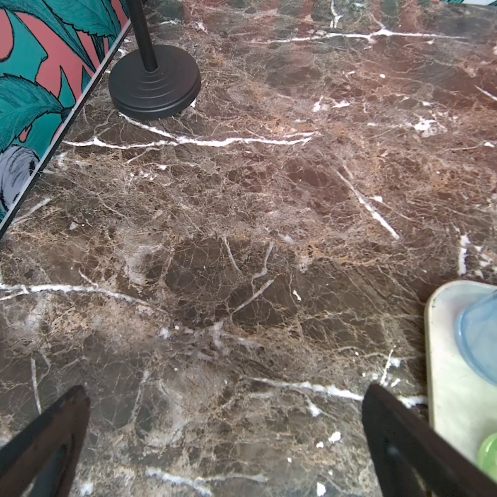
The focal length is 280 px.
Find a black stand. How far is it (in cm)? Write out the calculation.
Position in the image: (154, 78)
Endpoints: (125, 56), (199, 74)
Span in pixels = √((199 - 125)² + (74 - 56)²) = 76 px
True span ≈ 9.8 cm
Depth = focal length × true span / span in pixels = 280 × 9.8 / 76 = 36.1 cm
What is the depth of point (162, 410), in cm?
20.8
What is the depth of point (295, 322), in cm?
23.0
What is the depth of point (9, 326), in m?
0.239
